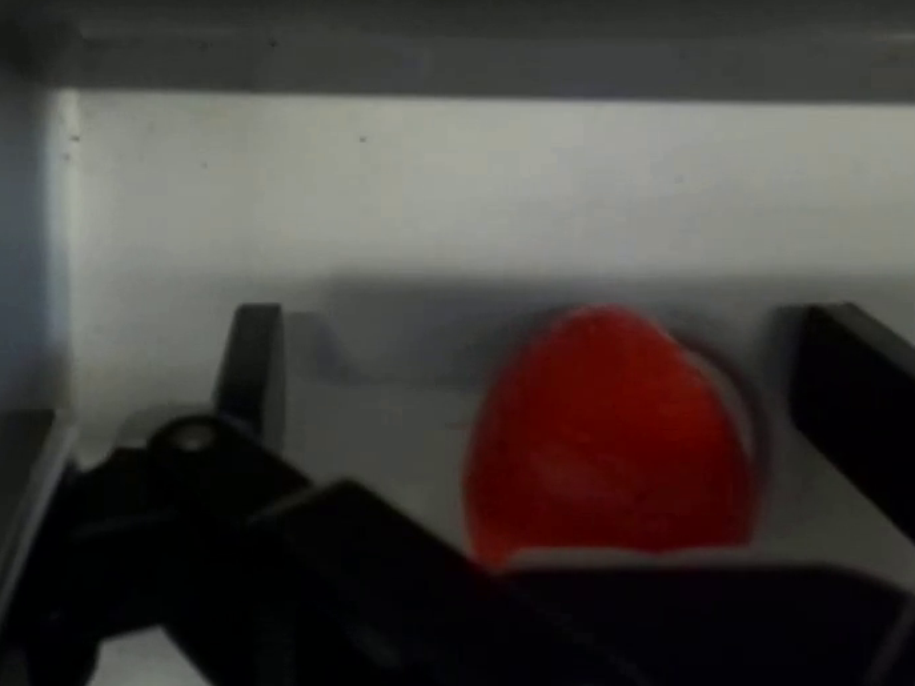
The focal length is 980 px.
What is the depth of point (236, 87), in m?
0.169
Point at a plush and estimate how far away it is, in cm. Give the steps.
Location: (611, 434)
Edge pixels: (469, 444), (740, 419)
Span in the image = √((740 − 469)² + (444 − 419)²) = 272 px
Physical span ≈ 4.0 cm
Distance from the camera = focal length × physical span / span in the image = 980 × 4.0 / 272 = 14.4 cm
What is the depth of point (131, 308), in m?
0.178
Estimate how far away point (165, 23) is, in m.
0.168
